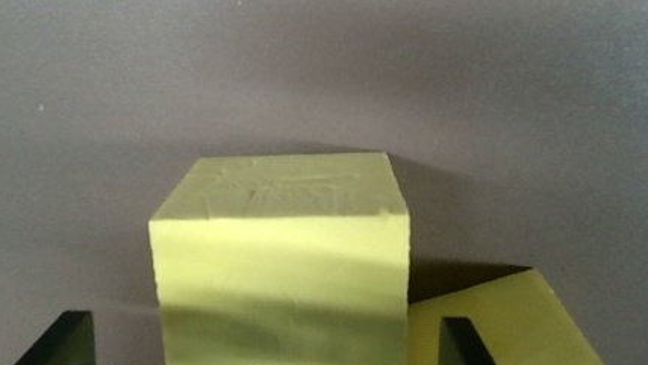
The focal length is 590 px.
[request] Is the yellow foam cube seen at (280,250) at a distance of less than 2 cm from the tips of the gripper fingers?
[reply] No
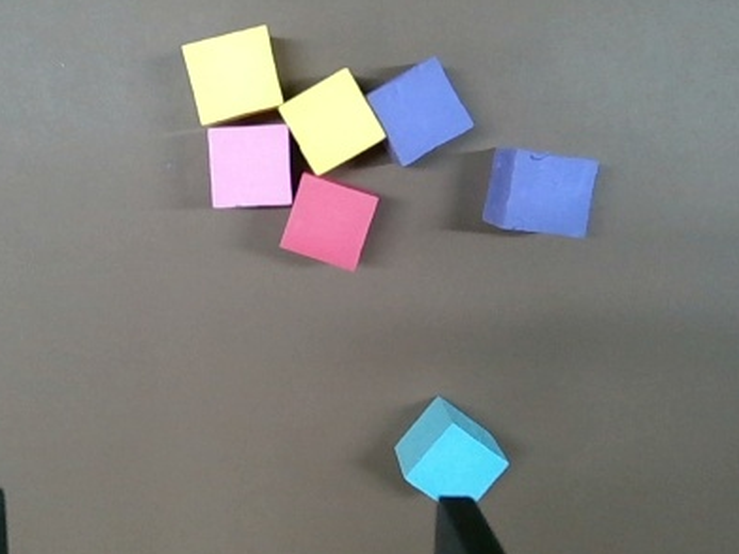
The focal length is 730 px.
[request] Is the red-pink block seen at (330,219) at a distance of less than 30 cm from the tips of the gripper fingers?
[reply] No
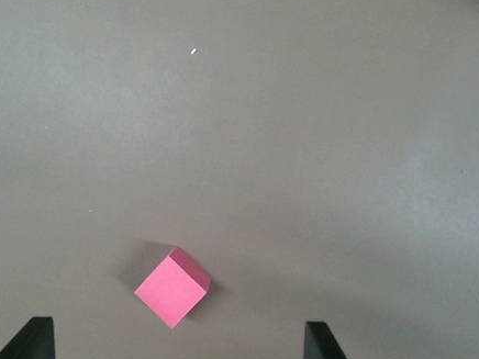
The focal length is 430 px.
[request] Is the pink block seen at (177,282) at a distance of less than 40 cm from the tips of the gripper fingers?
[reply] Yes
